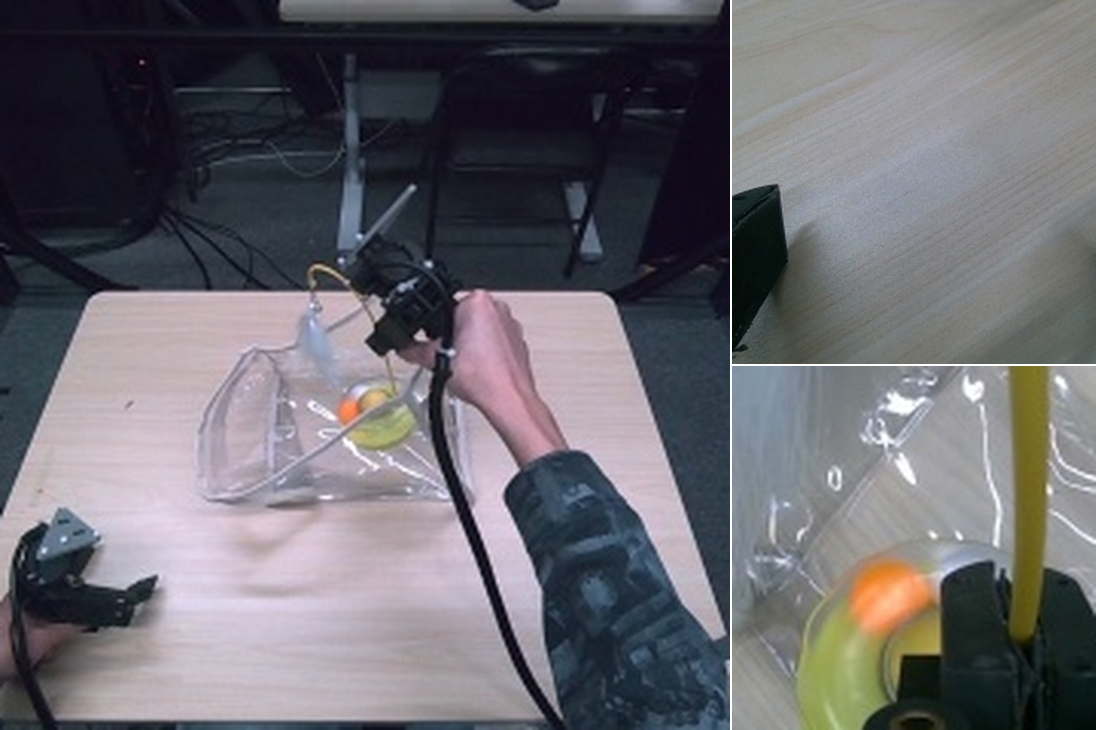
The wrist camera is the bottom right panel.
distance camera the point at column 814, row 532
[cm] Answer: 32.8 cm.
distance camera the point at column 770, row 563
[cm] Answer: 32.3 cm.
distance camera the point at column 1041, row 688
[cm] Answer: 8.3 cm.
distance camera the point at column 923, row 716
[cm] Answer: 7.6 cm.
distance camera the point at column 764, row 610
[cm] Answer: 31.9 cm.
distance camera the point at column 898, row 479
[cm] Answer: 33.7 cm.
